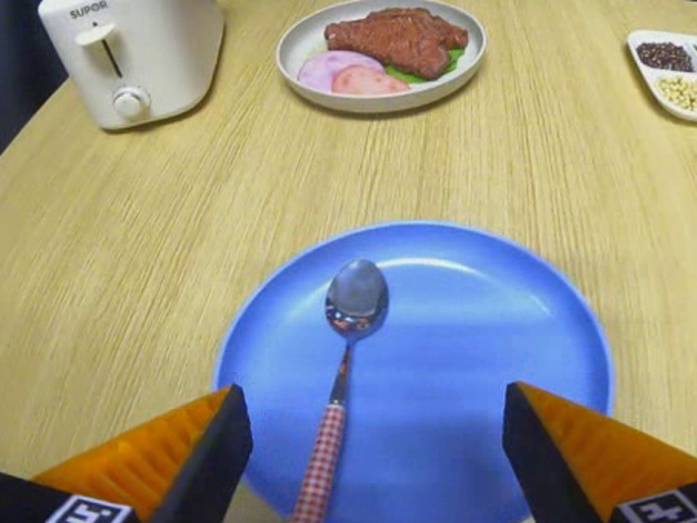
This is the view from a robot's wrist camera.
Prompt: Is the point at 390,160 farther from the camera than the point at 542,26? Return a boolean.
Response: False

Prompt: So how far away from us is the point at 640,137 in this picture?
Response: About 34.3 cm from the camera.

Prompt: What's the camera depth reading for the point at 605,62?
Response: Estimated at 40.7 cm.

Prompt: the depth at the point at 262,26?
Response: About 54.2 cm.

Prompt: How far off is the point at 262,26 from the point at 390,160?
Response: Best guess: 32.4 cm.

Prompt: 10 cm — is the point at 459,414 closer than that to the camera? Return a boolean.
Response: False

